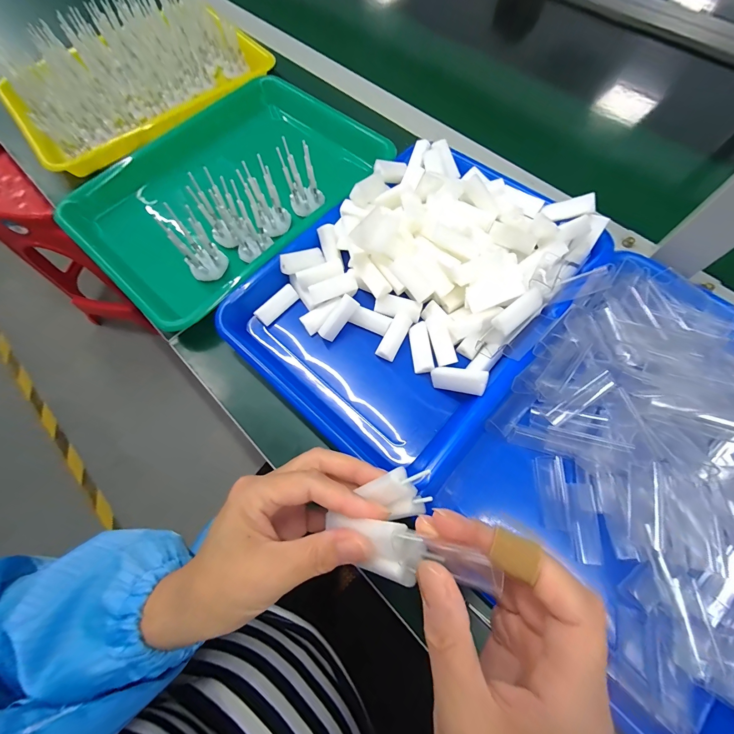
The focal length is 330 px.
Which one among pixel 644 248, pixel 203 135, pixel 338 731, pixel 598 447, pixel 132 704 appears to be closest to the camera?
pixel 132 704

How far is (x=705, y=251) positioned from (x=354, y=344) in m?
0.324

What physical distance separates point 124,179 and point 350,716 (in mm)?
630

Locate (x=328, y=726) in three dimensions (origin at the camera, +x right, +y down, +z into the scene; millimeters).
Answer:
(-34, 319, 291)

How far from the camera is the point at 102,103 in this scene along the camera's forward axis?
436 millimetres

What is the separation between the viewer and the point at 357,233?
298 mm

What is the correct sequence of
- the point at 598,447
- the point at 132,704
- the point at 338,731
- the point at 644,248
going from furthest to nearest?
1. the point at 644,248
2. the point at 338,731
3. the point at 598,447
4. the point at 132,704

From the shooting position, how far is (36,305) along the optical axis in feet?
3.566

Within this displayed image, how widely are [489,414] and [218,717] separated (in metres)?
0.324

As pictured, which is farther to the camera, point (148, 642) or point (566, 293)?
point (566, 293)

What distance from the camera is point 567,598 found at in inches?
5.07

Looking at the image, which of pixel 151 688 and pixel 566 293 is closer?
pixel 151 688

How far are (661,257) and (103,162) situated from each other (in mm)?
637

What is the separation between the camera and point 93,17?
0.441 m

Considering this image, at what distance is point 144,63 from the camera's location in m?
0.426

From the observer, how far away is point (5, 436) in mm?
991

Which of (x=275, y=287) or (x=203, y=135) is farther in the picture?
(x=203, y=135)

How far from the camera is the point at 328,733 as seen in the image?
0.940 feet

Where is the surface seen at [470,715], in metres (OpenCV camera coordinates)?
(0.043, 0.146, 0.137)

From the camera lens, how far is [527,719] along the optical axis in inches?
5.13

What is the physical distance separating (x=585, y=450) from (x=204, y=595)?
0.279 metres

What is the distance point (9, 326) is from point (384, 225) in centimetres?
141.3

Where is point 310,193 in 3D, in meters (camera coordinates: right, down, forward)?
(-0.064, -0.197, 0.371)
